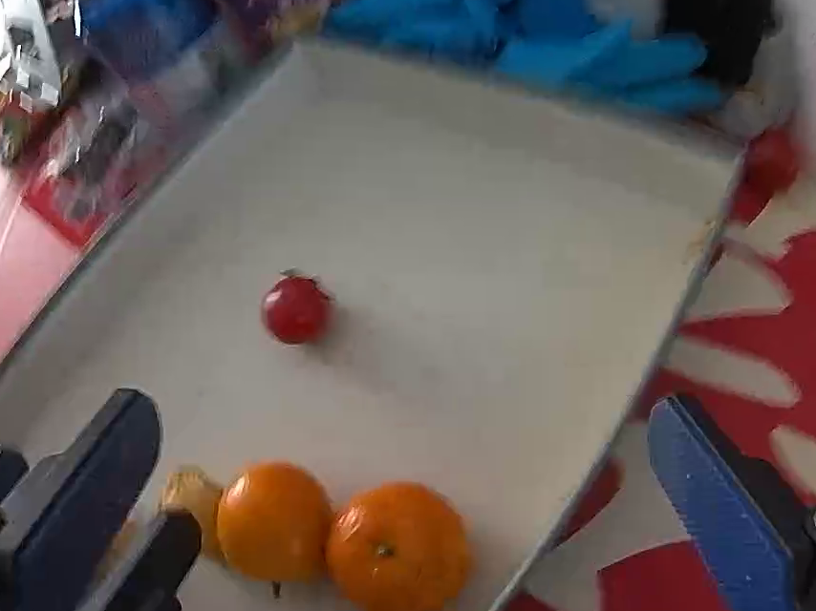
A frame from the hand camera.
Camera directions only: what left/right, up/down and forward/back move takes the tray at [510, 249] to the cherry tomato at [298, 310]? No need to be exact.
Answer: Left by 7 centimeters, then down by 2 centimeters, then back by 1 centimeter
Quick check: is the cherry tomato at [298, 310] too wide for fingers that open to 5.5 centimeters?
Answer: Nope
